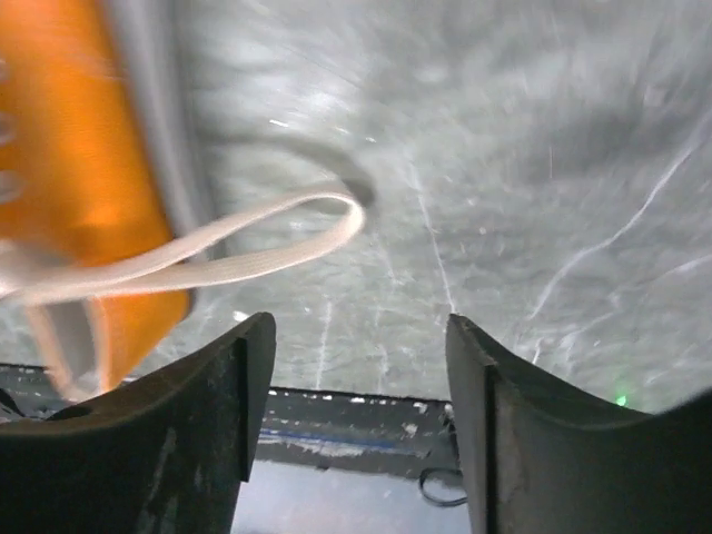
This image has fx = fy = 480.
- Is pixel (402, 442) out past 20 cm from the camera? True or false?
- true
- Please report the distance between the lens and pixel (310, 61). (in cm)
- around 15.1 cm
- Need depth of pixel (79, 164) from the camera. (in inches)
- around 5.8 in
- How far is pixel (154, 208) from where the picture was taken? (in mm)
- around 171 mm
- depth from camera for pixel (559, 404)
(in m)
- around 0.074 m
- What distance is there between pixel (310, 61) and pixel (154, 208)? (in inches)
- around 2.9 in
